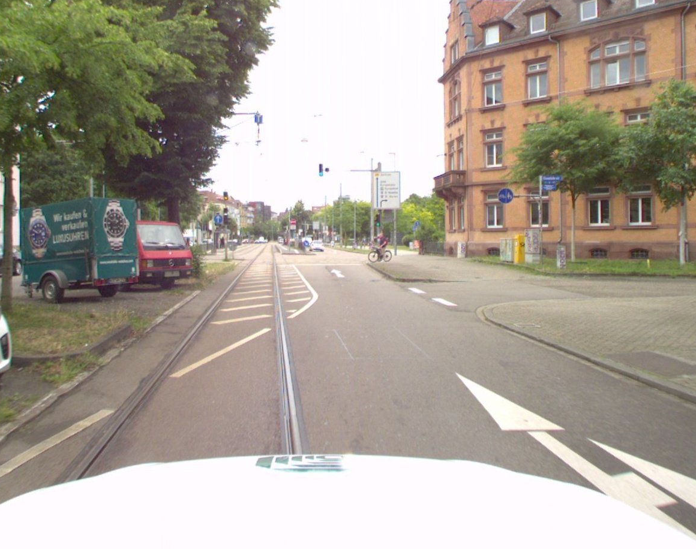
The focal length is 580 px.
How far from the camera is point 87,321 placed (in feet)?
30.0

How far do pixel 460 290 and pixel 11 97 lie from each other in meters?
12.7

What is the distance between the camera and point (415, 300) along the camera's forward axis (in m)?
14.2

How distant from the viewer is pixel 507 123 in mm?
35522

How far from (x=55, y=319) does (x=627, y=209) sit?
3007 cm

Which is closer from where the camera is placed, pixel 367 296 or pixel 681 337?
pixel 681 337

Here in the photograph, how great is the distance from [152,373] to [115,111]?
15.4 ft

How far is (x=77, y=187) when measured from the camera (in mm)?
55857

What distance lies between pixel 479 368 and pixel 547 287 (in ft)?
39.2

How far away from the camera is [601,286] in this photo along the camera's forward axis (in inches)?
724

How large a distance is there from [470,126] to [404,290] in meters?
23.1

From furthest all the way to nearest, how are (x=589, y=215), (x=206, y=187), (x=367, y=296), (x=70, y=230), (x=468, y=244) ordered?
(x=468, y=244)
(x=589, y=215)
(x=206, y=187)
(x=367, y=296)
(x=70, y=230)

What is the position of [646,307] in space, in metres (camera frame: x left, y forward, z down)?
(-6.08, 12.78, 0.63)

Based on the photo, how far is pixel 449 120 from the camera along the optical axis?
4101 centimetres

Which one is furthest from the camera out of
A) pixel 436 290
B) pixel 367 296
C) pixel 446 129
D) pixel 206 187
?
pixel 446 129

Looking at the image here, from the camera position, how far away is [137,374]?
6.55 meters

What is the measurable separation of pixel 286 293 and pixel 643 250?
2329 centimetres

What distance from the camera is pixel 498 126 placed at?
3585 cm

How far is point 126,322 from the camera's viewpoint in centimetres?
906

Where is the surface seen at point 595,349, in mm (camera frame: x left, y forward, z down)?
(-3220, 8164, 948)

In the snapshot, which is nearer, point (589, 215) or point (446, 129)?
point (589, 215)

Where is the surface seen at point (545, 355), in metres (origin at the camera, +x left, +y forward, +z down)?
(-2.49, 7.88, 1.00)

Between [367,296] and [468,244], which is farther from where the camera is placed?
[468,244]
